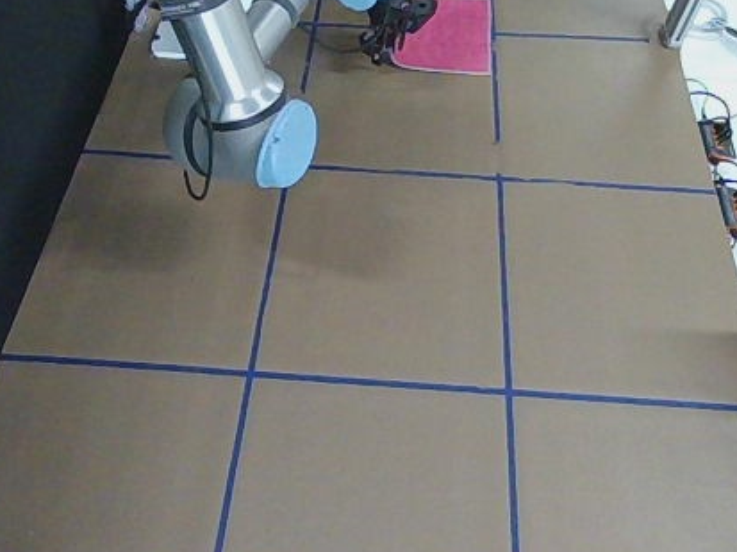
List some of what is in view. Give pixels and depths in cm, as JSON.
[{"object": "pink and grey towel", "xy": [455, 36], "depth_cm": 144.8}, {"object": "grabber reach tool", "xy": [709, 16], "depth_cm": 163.1}, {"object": "orange connector box two", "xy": [734, 195], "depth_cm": 129.2}, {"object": "orange connector box one", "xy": [718, 136], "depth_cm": 137.1}]
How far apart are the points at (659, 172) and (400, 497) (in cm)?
75.8
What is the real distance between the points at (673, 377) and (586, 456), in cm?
19.5
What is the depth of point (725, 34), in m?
1.612
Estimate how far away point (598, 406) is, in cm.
99.2
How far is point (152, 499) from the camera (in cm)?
91.8
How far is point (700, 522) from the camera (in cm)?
90.2
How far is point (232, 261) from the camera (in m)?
1.134
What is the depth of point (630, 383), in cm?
101.4
